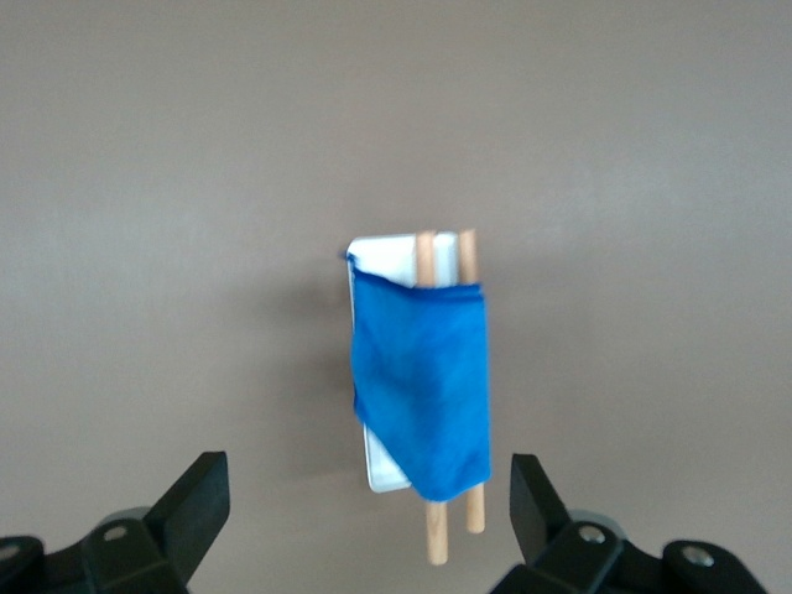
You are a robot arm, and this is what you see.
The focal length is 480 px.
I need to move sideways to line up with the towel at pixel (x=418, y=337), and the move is 2.3 cm right.
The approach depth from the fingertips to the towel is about 17.6 cm.
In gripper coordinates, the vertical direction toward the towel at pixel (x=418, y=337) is up.
